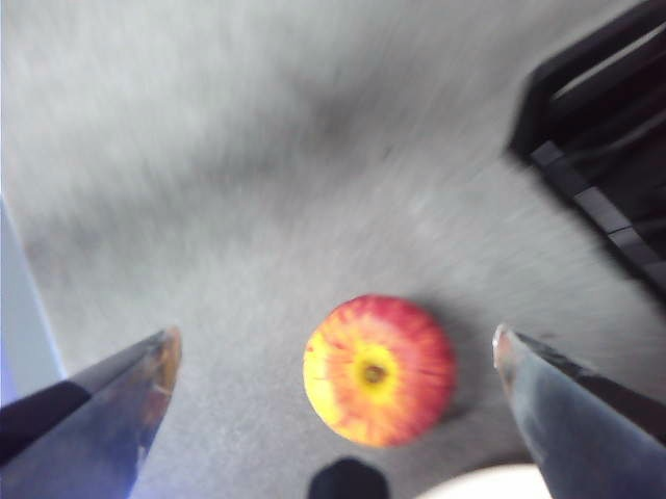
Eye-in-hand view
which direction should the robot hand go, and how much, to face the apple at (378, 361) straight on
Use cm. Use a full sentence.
Getting the TCP in line with the apple at (378, 361) takes 1.6 centimeters to the right and 4.5 centimeters down.
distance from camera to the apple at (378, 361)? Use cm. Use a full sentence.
The distance between the lens and the apple at (378, 361) is 20.0 centimeters.
